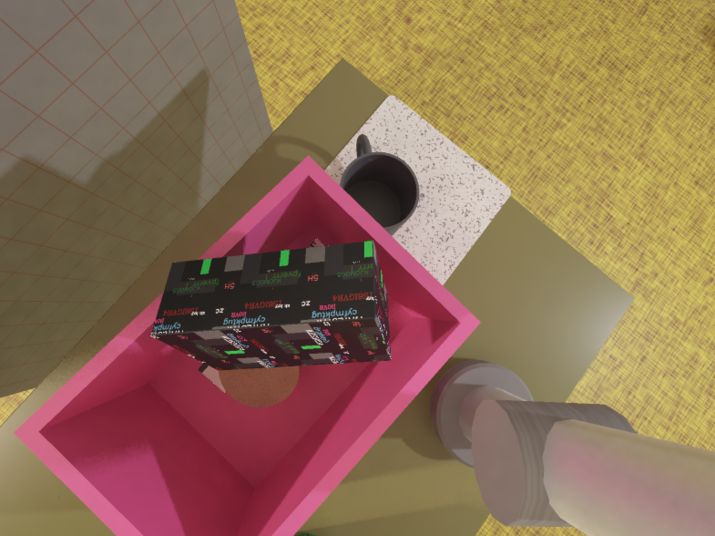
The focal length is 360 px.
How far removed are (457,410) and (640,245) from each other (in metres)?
1.215

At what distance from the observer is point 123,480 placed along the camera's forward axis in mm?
287

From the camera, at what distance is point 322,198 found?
32.6 cm

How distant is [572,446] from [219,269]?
0.273 meters

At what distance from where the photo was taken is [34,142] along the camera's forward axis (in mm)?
473

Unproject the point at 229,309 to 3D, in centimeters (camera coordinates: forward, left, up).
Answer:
(23.8, 8.5, -2.7)

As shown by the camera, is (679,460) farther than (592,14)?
No

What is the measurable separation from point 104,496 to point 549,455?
32.4 centimetres

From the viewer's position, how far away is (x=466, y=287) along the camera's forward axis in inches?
18.93

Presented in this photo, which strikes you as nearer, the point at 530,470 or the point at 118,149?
the point at 530,470

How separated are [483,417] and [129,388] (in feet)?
1.166

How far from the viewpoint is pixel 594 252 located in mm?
1233

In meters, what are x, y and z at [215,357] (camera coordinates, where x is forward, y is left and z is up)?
(0.283, 0.111, -0.070)

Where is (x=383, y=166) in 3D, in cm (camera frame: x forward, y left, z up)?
(42.6, -3.0, 12.0)

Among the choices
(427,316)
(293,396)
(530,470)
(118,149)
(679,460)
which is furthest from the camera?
(118,149)

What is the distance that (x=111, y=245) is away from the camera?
0.768 m

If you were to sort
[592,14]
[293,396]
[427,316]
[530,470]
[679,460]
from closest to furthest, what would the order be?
[679,460]
[530,470]
[427,316]
[293,396]
[592,14]

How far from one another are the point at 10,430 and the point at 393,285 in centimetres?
46.7

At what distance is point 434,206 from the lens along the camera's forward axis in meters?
0.487

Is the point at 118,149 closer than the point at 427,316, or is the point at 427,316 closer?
the point at 427,316

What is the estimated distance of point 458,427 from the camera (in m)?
0.426

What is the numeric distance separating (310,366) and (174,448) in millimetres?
162

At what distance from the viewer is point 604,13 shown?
1336mm
